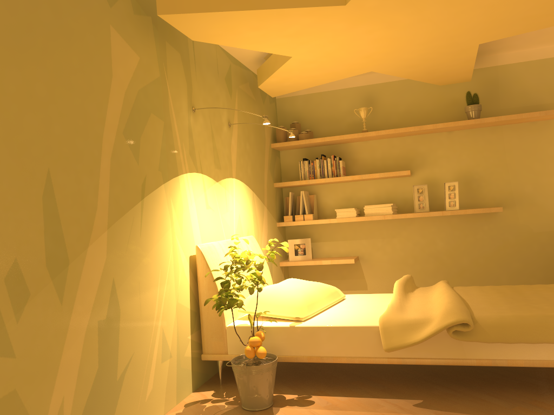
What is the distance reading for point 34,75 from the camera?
6.24ft

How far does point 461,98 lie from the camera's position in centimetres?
459

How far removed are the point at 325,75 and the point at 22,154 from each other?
2652mm

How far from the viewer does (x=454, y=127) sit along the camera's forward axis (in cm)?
439

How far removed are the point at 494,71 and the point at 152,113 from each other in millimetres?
3358

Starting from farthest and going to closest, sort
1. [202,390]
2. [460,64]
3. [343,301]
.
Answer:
1. [460,64]
2. [343,301]
3. [202,390]

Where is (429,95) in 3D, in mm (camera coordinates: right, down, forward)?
(1490, -1095, 4679)

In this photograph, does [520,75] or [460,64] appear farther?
[520,75]

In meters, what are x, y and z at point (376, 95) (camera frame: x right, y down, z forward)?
(1.00, -1.12, 4.83)

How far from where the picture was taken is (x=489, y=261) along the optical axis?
4.52 meters

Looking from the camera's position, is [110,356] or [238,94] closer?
[110,356]

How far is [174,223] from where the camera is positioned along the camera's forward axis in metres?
2.87

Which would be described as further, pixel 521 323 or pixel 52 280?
pixel 521 323

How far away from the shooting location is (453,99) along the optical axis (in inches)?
182

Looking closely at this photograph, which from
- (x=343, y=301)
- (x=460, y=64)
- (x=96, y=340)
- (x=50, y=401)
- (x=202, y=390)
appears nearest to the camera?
(x=50, y=401)

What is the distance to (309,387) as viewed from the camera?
286cm

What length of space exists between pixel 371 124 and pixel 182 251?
269 centimetres

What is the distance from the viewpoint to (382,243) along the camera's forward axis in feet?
15.8

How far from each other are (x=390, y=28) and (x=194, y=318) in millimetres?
2190

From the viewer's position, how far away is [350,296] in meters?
3.67

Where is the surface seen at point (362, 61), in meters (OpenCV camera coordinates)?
(0.64, -1.10, 3.62)

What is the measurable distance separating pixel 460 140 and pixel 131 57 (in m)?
3.25

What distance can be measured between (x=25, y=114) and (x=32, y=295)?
692mm
